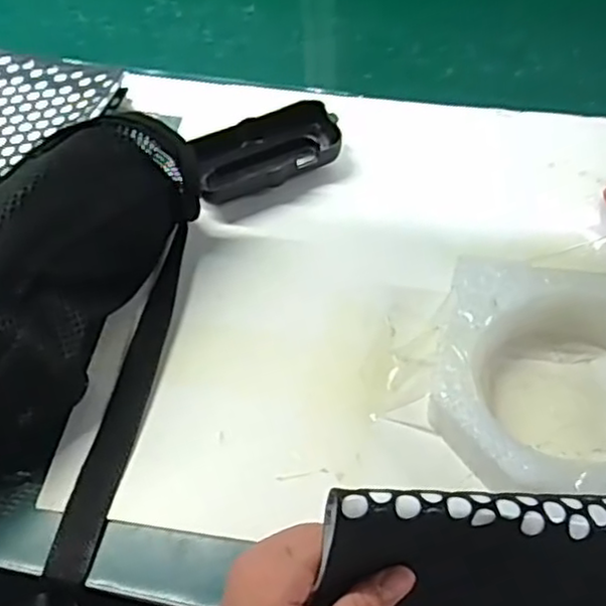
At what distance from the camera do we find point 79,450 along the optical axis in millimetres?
392

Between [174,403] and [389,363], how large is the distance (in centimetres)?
13.0

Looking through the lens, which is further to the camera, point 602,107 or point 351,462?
point 602,107

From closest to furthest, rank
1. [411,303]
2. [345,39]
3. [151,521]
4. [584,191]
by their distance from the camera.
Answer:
[151,521] → [411,303] → [584,191] → [345,39]

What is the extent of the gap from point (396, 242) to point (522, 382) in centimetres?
12.9

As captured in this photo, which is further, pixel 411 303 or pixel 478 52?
pixel 478 52

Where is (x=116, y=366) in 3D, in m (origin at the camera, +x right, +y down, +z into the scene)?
(-0.113, 0.040, 0.421)

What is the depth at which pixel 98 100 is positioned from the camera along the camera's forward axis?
54.6 cm

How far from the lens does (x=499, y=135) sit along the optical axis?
0.512 m

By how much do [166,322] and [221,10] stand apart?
1.067 feet

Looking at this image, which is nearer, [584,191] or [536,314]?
[536,314]

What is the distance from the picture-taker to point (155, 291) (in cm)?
44.8

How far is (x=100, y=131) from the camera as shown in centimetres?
41.5

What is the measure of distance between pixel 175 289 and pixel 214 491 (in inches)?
5.31

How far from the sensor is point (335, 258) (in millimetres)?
459

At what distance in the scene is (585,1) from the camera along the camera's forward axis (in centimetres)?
58.2

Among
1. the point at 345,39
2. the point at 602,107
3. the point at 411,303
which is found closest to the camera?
the point at 411,303

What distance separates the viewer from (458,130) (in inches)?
20.46

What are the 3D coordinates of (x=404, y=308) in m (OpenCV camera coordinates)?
(0.063, 0.005, 0.430)

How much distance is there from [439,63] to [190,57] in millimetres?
202

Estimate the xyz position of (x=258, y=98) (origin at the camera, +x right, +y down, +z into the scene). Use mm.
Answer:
(-33, -150, 543)

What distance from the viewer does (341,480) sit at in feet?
1.213

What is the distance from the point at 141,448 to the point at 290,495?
92mm
